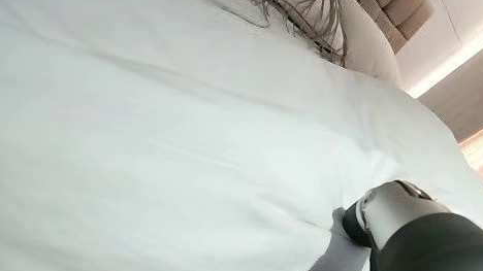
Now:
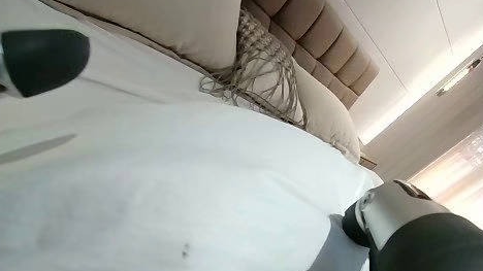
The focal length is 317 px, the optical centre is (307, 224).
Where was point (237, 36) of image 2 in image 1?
out of view
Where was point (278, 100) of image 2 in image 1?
[316, 16]
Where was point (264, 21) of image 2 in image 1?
out of view
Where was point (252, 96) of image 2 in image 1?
[285, 8]
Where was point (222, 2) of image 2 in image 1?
out of view
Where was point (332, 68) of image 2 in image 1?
[381, 0]
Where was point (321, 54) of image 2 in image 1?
out of view
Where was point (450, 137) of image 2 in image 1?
out of view
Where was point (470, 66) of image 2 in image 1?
out of view
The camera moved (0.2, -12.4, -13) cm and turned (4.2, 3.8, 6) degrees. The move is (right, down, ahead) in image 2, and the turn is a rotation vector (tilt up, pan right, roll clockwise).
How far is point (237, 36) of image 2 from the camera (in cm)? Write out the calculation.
Same point in image 1: out of view, so can't triangulate
Depth ~ 113.7 cm
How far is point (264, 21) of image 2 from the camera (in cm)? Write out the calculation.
Same point in image 1: out of view, so can't triangulate
Depth ~ 139.6 cm
